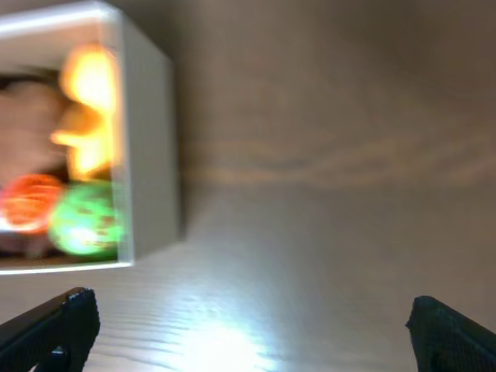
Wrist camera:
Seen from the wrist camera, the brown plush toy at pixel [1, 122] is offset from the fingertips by 0.204 m left.
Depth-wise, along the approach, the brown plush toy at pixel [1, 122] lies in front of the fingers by 0.206 m.
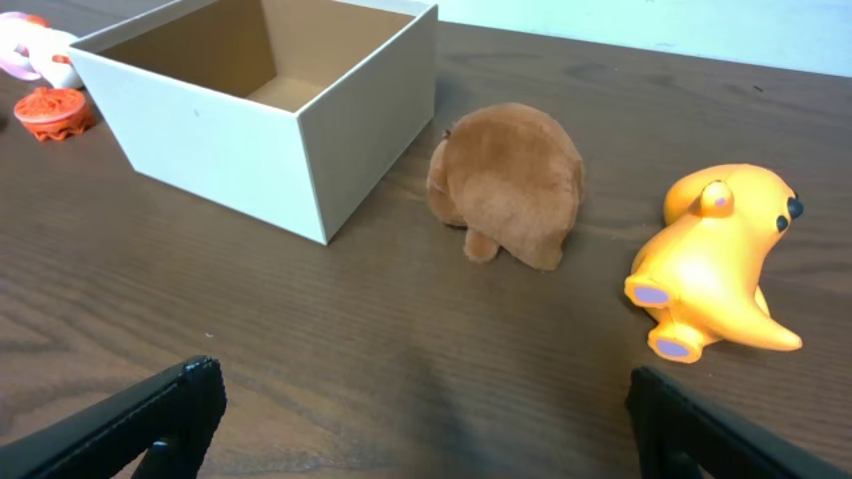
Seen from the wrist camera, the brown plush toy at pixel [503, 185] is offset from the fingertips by 0.046 m right.
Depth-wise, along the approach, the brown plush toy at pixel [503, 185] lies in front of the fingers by 0.166 m.
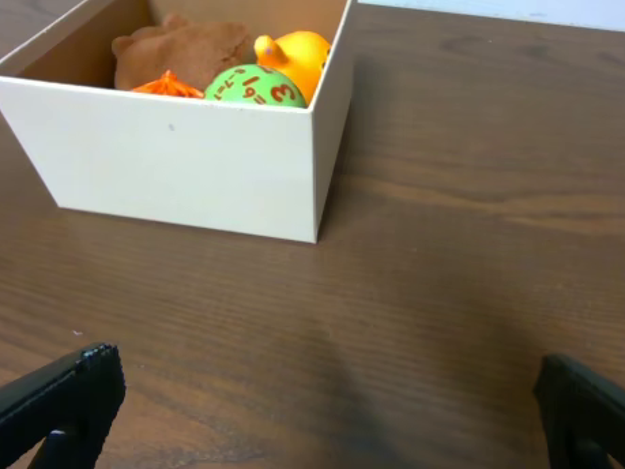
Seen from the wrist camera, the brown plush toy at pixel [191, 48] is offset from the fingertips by 0.098 m left.
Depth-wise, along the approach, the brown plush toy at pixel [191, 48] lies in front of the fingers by 0.267 m.
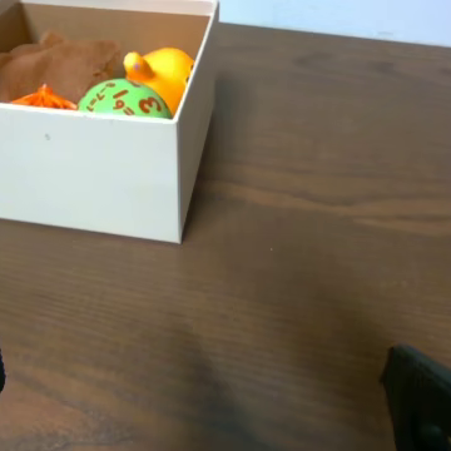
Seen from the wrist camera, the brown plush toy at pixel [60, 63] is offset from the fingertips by 0.102 m left.
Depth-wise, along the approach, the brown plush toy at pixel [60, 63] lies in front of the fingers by 0.266 m.
